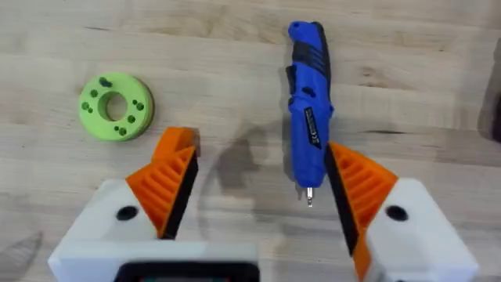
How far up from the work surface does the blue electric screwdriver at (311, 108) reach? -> approx. 0.045 metres
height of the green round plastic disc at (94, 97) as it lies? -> approx. 0.024 metres
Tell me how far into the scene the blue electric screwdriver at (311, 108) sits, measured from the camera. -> approx. 0.338 metres
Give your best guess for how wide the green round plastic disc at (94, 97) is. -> approx. 0.092 metres
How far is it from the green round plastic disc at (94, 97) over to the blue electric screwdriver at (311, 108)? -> approx. 0.274 metres
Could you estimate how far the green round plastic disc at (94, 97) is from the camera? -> approx. 0.366 metres
